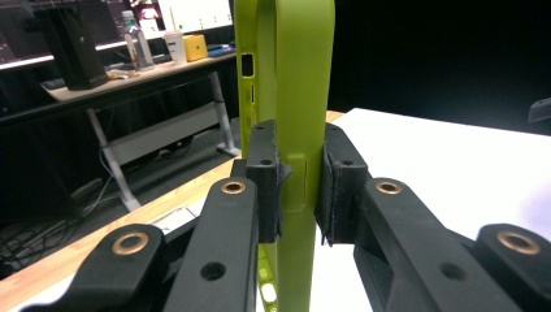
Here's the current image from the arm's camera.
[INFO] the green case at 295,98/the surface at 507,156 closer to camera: The green case at 295,98
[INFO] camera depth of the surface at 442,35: 86 cm
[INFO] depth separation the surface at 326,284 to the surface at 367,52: 85 cm
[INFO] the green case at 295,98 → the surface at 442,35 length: 99 cm
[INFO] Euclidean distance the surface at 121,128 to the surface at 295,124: 179 cm
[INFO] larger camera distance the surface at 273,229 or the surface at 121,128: The surface at 121,128
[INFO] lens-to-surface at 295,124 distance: 9 cm
